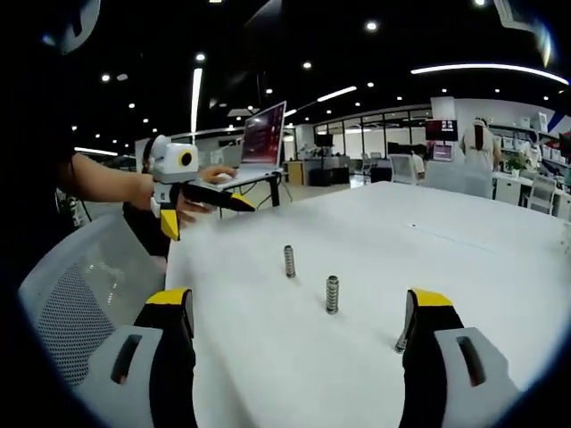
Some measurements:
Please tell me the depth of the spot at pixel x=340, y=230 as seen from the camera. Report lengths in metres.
approximately 0.489 m
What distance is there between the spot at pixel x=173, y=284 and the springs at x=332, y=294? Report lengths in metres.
approximately 0.292 m
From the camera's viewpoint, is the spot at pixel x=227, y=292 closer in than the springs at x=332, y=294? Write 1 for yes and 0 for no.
0
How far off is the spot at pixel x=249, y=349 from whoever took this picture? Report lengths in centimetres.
approximately 17.4 cm
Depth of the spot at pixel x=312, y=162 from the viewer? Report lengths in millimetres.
approximately 5268 mm
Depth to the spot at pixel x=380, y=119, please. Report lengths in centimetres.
approximately 512.0 cm
